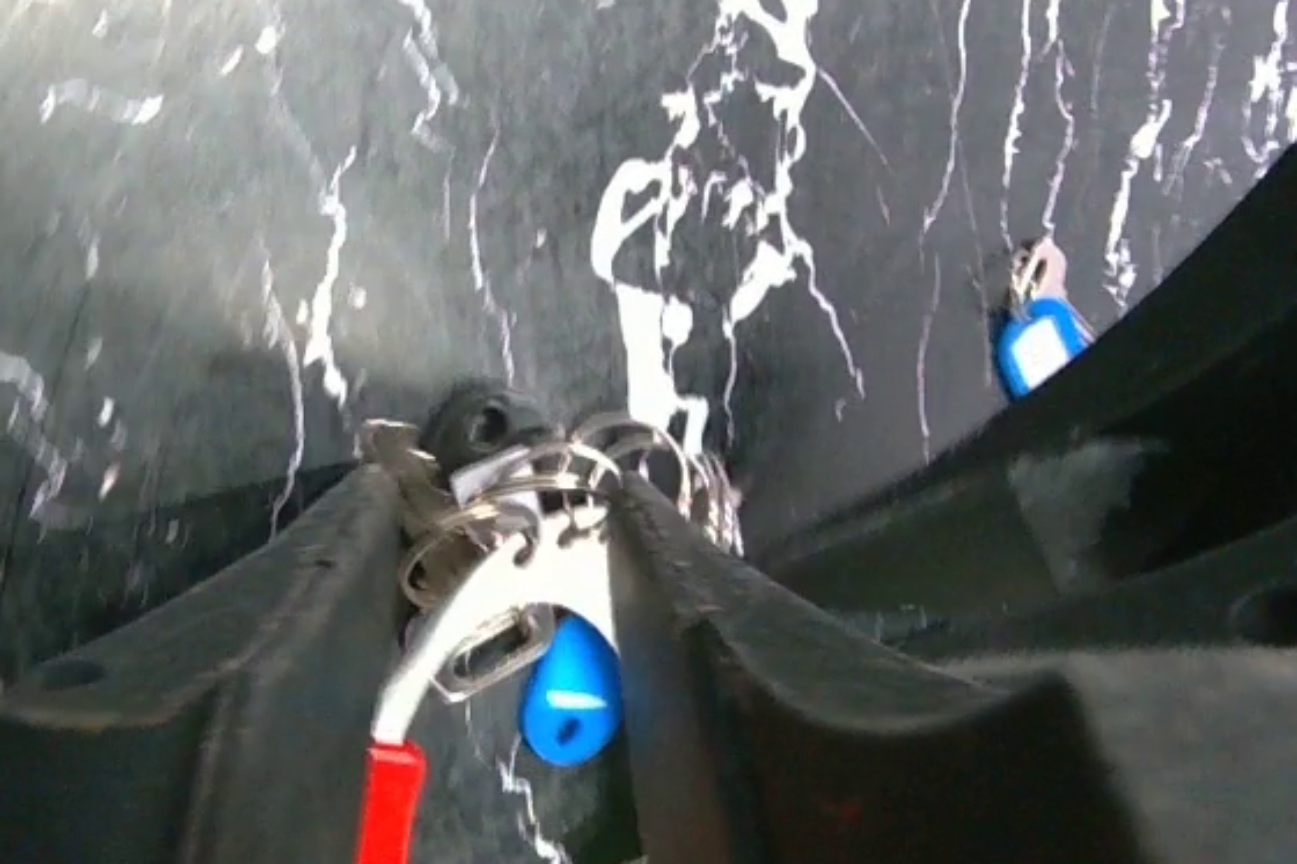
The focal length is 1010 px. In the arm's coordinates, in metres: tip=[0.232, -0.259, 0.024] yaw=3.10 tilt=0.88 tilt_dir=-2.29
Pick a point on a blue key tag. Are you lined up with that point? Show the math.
Blue key tag: at (1043, 337)
Going straight down, the gripper lands at: (465, 474)
Error right in the picture ≈ 0.177 m
Error up in the picture ≈ 0.000 m
Picture right, in the arm's axes = (cos(yaw), sin(yaw)) = (cos(3.10), sin(3.10)) = (-0.999, 0.042)
Picture up, in the arm's axes = (-sin(yaw), cos(yaw)) = (-0.042, -0.999)
Move = error right * picture right + error up * picture up = 0.177 * (-0.999, 0.042) + 0.000 * (-0.042, -0.999) = (-0.177, 0.007) m
New position = tip + move = (0.232, -0.259) + (-0.177, 0.007) = (0.055, -0.252) m
Length of the move = sqrt((-0.177)^2 + 0.007^2) = 0.177 m
Lined up (within 0.02 m)? 0.177 >= 0.02, so no
